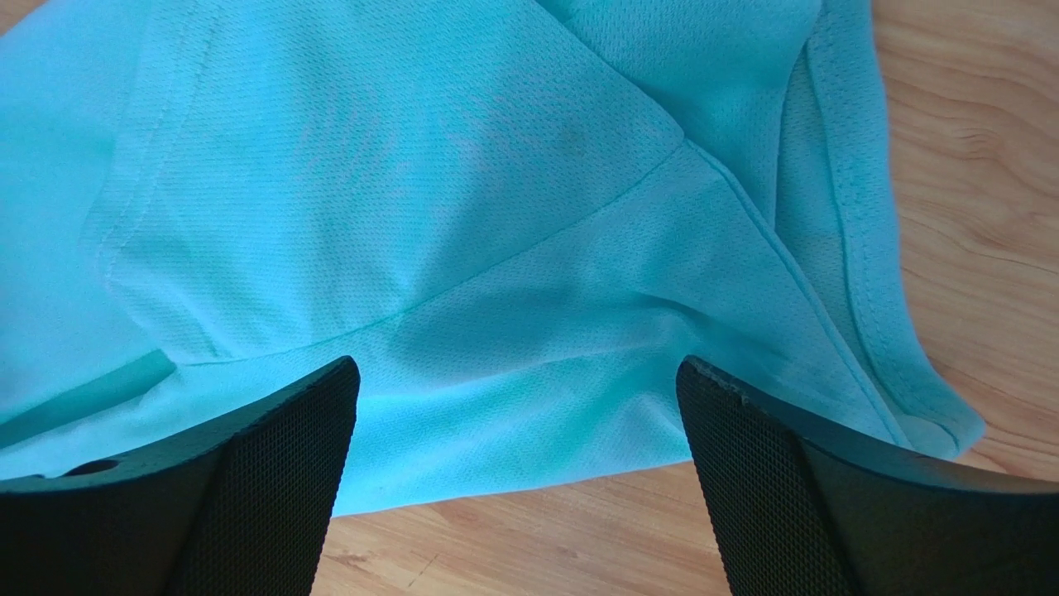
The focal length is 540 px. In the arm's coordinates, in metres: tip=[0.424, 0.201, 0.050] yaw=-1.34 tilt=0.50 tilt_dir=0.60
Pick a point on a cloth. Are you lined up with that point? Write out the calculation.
Cloth: at (516, 197)
Spot straight below the gripper: (532, 328)
Gap right in the picture ≈ -0.004 m
Gap up in the picture ≈ 0.040 m
Picture right, in the arm's axes = (cos(yaw), sin(yaw)) = (cos(-1.34), sin(-1.34)) = (0.229, -0.973)
Picture up, in the arm's axes = (-sin(yaw), cos(yaw)) = (0.973, 0.229)
Move = gap right × picture right + gap up × picture up = -0.004 × (0.229, -0.973) + 0.040 × (0.973, 0.229) = (0.038, 0.013) m
Goal = tip + move = (0.424, 0.201) + (0.038, 0.013) = (0.462, 0.214) m
Distance to move = √(0.038² + 0.013²) = 0.040 m
Lined up (within 0.02 m)? 0.040 ≥ 0.02, so no
